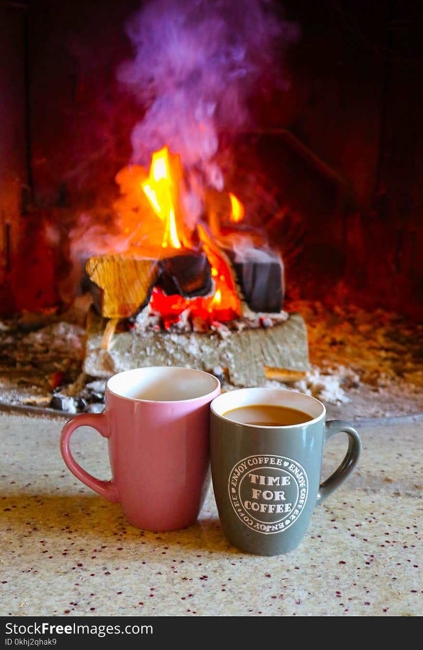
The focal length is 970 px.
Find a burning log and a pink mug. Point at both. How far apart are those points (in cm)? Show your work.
Burning log: pixel (204, 350), depth: about 121.3 cm
Pink mug: pixel (153, 444), depth: about 76.1 cm
Gap across the image: about 7.2 cm
Depth gap = 121.3 - 76.1 = 45.2 cm
Straight-line distance = sqrt(gap across the image^2 + depth gap^2) = sqrt(7.2^2 + 45.2^2) = 45.8 cm
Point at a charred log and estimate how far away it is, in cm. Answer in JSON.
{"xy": [260, 279], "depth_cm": 124.3}
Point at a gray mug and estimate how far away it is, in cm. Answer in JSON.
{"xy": [273, 470], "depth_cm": 73.6}
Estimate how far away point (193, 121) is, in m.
1.58
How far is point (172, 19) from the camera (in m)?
1.52
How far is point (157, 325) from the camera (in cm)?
126.1
